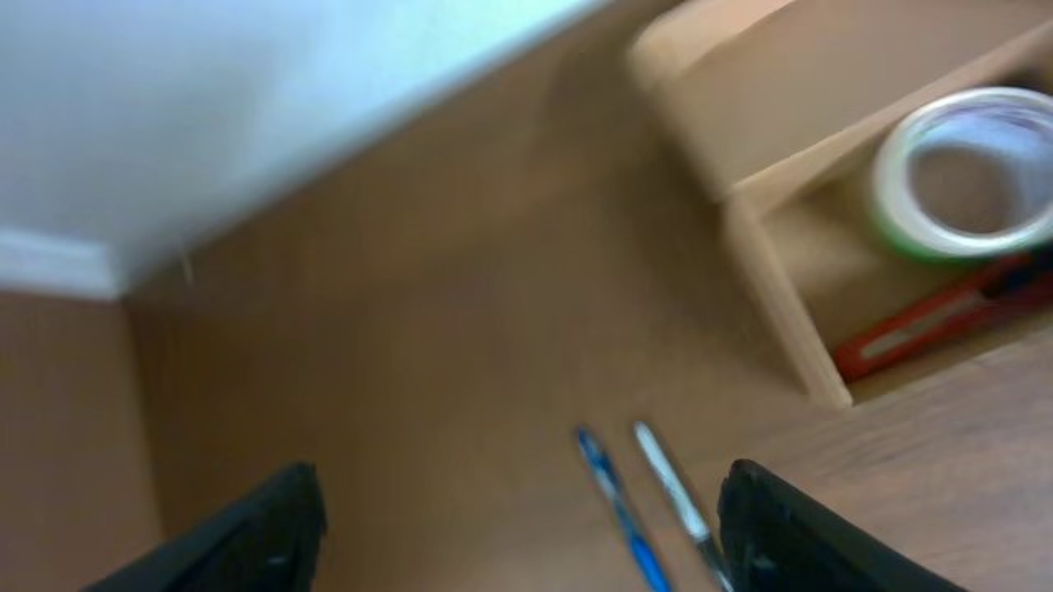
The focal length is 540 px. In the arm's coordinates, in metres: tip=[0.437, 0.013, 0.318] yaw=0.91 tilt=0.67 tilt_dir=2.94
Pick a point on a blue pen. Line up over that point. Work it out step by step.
Blue pen: pixel (594, 453)
Spot straight below the gripper: (668, 401)
Gap right in the image: about -0.056 m
Gap up in the image: about -0.041 m
Image right, in the arm's axes = (cos(yaw), sin(yaw)) = (cos(0.91), sin(0.91)) = (0.614, 0.790)
Image up, in the arm's axes = (-sin(yaw), cos(yaw)) = (-0.790, 0.614)
Move = gap right * image right + gap up * image up = -0.056 * (0.614, 0.790) + (-0.041) * (-0.790, 0.614) = (-0.002, -0.069) m
Goal = tip + move = (0.437, 0.013) + (-0.002, -0.069) = (0.435, -0.056) m
Length of the move = sqrt((-0.002)^2 + (-0.069)^2) = 0.069 m
Lined up to begin with (within 0.02 m)? 0.069 >= 0.02, so no
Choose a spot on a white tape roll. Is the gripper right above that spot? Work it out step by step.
White tape roll: pixel (963, 166)
Spot straight below the gripper: (668, 401)
Gap right in the image: about 0.197 m
Gap up in the image: about 0.161 m
Image right, in the arm's axes = (cos(yaw), sin(yaw)) = (cos(0.91), sin(0.91)) = (0.614, 0.790)
Image up, in the arm's axes = (-sin(yaw), cos(yaw)) = (-0.790, 0.614)
Move = gap right * image right + gap up * image up = 0.197 * (0.614, 0.790) + 0.161 * (-0.790, 0.614) = (-0.006, 0.254) m
Goal = tip + move = (0.437, 0.013) + (-0.006, 0.254) = (0.431, 0.267) m
Length of the move = sqrt((-0.006)^2 + 0.254^2) = 0.254 m
Lined up (within 0.02 m)? 0.254 >= 0.02, so no
